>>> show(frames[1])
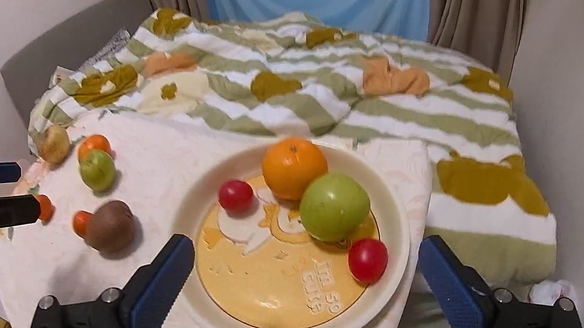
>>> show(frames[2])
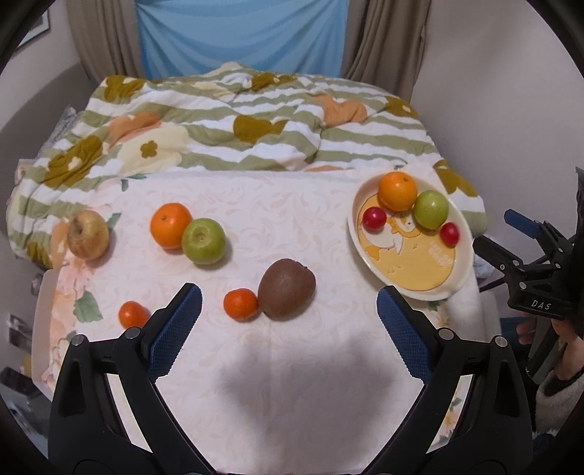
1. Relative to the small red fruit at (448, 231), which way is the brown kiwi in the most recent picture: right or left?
left
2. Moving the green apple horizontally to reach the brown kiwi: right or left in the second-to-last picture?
left
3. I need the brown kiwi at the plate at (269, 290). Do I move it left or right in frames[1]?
right
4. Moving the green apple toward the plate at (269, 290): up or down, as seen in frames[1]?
down
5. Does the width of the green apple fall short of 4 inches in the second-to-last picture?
yes
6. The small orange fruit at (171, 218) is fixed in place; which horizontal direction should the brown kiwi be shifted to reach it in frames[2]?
left
